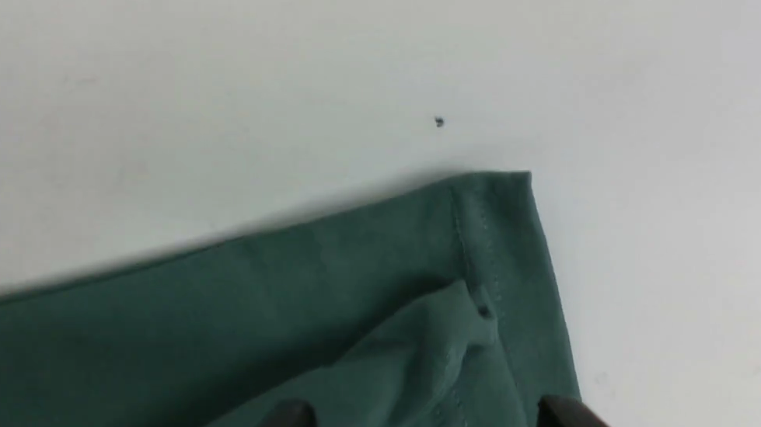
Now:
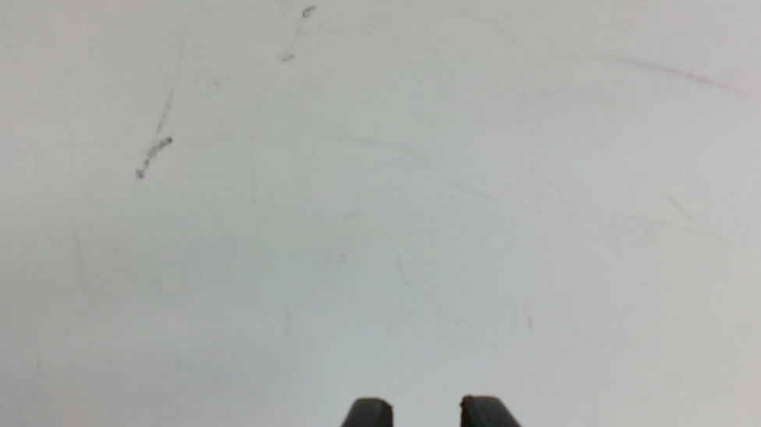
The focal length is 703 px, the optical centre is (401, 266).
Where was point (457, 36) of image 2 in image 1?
out of view
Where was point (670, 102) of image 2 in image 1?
out of view
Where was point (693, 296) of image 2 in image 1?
out of view
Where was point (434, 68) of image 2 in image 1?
out of view
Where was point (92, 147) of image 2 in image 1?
out of view
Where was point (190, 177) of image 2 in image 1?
out of view
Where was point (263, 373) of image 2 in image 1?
out of view
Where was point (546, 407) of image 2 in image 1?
out of view
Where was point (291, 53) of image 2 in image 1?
out of view
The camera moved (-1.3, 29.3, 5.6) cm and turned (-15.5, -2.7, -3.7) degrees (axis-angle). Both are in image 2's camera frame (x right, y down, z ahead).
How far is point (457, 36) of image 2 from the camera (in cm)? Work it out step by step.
Match in image 1: out of view, so can't triangulate
Estimated depth ≈ 18.9 cm
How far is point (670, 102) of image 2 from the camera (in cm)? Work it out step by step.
Match in image 1: out of view, so can't triangulate
Estimated depth ≈ 18.2 cm
